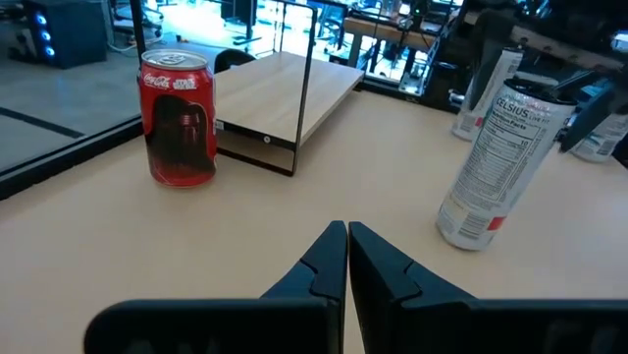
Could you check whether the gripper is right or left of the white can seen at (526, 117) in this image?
left
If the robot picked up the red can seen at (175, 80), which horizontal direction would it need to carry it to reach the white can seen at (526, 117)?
right
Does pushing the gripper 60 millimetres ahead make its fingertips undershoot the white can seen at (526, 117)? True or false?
true
